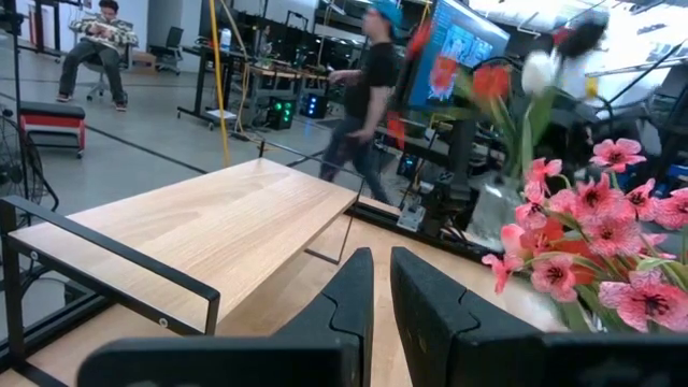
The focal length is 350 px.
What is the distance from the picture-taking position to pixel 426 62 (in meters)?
1.310

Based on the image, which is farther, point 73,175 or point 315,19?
point 315,19

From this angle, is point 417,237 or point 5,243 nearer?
point 5,243

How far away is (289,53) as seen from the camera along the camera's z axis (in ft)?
15.226

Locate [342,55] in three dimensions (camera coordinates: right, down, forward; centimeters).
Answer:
(-6.3, -195.1, 478.1)

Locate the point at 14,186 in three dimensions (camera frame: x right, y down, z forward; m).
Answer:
(-1.700, -0.054, 1.762)

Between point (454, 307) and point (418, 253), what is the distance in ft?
2.458

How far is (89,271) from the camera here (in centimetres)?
27.7

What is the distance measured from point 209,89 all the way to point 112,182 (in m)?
2.597

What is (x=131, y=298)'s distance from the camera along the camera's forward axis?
0.265m

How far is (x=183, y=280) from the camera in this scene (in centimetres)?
24.3

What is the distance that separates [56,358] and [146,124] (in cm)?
404.6

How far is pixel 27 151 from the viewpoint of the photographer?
190.5 centimetres

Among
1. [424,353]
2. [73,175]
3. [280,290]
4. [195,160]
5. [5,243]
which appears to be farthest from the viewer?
[195,160]

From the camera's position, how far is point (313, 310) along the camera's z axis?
2.62 inches

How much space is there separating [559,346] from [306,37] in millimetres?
5120

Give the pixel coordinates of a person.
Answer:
(366,87)

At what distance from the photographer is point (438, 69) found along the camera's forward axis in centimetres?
137.9
